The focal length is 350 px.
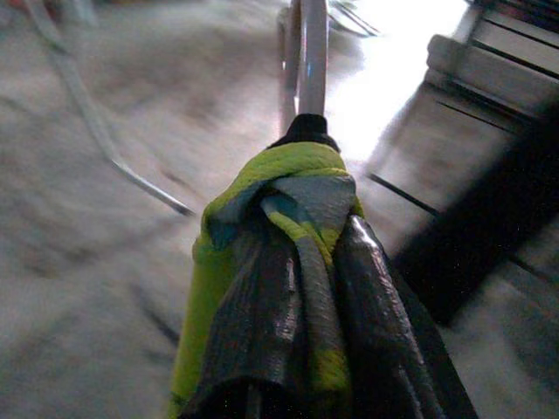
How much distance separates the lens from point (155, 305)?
31.51 inches

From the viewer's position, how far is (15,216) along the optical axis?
0.88m

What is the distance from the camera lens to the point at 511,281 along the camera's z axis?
907 millimetres

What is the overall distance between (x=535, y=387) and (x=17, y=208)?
4.248 feet

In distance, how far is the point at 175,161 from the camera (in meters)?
1.05

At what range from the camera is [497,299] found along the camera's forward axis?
87.5 cm

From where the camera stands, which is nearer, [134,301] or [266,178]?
[266,178]

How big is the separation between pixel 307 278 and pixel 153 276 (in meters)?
0.84

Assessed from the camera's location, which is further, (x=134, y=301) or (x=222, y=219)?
(x=134, y=301)

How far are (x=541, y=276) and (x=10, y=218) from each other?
1.37 m

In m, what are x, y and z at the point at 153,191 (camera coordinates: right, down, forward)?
(-0.347, -0.040, 0.968)

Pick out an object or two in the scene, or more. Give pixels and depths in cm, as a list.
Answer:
- green cloth (289,183): 7.6 cm

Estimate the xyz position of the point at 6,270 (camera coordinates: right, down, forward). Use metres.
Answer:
(-0.630, 0.148, 0.809)

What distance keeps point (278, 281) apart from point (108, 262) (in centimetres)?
88.8

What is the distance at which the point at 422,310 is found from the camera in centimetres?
6.4

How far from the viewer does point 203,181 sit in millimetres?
1017

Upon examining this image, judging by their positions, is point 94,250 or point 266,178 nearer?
point 266,178

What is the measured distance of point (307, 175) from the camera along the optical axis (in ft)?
0.26
